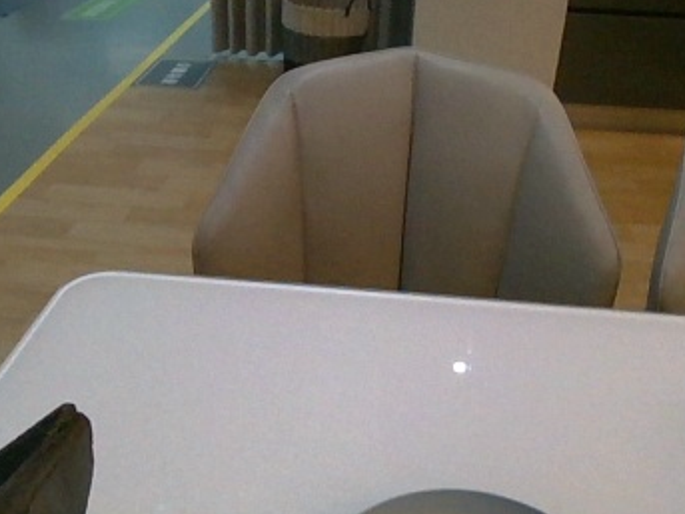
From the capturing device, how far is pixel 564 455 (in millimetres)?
604

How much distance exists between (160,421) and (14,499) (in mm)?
578

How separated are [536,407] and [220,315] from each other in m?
0.311

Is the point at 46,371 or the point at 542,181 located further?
the point at 542,181

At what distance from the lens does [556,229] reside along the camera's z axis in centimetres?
87.8

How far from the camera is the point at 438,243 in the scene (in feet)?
3.062

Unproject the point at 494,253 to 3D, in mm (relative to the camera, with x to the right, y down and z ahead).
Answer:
(175, -4, 922)

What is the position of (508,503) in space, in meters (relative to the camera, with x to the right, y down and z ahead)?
(0.109, 0.161, 0.518)

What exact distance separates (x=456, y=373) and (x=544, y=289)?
0.236 meters

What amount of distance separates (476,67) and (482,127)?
71 millimetres

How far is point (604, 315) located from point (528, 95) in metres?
0.270

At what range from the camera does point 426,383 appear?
2.260ft

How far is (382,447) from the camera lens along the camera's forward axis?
0.609 meters

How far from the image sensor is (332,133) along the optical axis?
2.983 ft

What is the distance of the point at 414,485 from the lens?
57.2 centimetres

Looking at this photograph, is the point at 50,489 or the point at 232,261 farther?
the point at 232,261

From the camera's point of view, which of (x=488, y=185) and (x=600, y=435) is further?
(x=488, y=185)

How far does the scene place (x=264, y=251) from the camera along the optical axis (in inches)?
35.40

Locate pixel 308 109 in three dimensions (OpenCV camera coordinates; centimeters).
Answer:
(-3.8, -16.7, 90.5)

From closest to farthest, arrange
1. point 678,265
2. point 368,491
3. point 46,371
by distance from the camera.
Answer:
point 368,491
point 46,371
point 678,265

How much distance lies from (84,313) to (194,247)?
16.1cm

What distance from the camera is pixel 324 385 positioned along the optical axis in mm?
683

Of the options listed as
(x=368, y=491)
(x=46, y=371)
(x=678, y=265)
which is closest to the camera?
(x=368, y=491)
